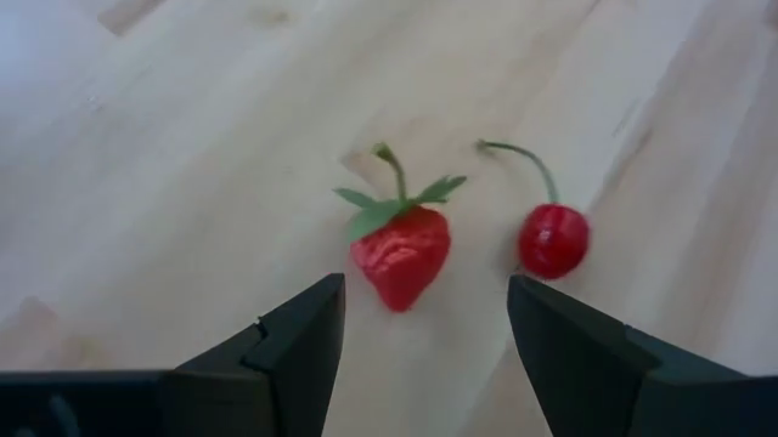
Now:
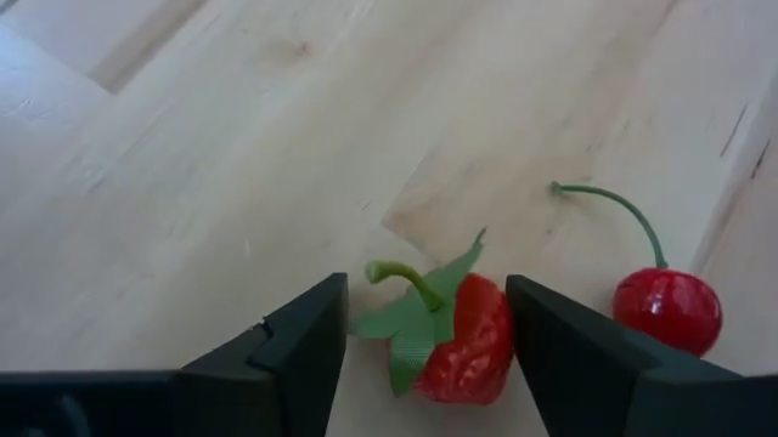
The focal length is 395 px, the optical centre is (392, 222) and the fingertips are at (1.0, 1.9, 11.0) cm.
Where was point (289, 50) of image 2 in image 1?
[273, 19]
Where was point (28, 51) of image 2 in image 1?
out of view
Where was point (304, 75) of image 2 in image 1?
[284, 41]
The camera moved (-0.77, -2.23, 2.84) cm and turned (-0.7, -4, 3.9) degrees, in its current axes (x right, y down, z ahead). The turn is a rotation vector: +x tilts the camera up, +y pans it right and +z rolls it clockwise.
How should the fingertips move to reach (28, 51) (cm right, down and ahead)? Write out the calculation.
Match in image 1: out of view, so can't triangulate
Depth by eye ~ 13.6 cm
Right of the camera ~ -12.7 cm
Down from the camera ~ -6.0 cm
From the fingertips = (right, down, depth) - fingertips = (-12.7, -6.0, 13.6) - (1.0, 1.9, 11.0) = (-13.7, -7.9, 2.6) cm
Between the fingers? no
